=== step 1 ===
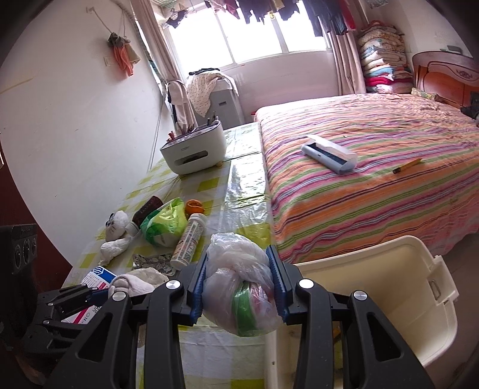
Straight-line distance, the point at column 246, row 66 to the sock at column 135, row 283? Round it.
My estimate is 111 in.
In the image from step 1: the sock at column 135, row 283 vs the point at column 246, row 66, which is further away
The point at column 246, row 66 is the farther one.
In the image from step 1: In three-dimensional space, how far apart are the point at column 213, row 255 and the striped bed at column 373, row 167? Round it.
They're about 15 in apart.
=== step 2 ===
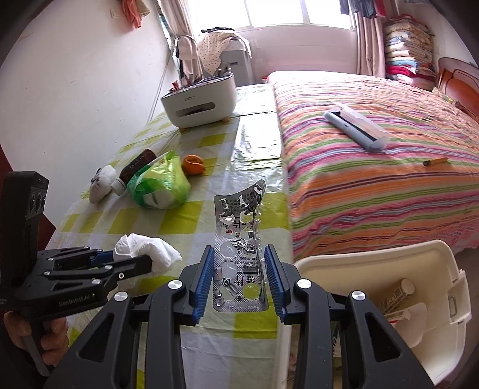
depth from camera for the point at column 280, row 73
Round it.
About 41 in.
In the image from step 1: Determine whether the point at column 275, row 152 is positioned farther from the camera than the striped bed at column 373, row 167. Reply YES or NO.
YES
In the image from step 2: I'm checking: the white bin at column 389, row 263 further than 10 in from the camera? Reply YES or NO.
NO
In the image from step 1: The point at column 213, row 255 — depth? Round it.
Looks like 4 in.
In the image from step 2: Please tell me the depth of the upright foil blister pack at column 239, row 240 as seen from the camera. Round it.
That's 5 in.
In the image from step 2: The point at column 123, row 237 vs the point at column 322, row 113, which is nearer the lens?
The point at column 123, row 237 is in front.
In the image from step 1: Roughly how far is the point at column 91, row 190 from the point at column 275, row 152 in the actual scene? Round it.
About 33 in apart.
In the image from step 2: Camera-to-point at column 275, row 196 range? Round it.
That's 9 in.
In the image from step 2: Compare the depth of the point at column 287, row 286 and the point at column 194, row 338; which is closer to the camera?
The point at column 287, row 286 is closest.
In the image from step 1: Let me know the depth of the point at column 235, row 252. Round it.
The point at column 235, row 252 sits about 4 in away.
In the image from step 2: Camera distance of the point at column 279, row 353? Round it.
Roughly 4 in from the viewpoint.
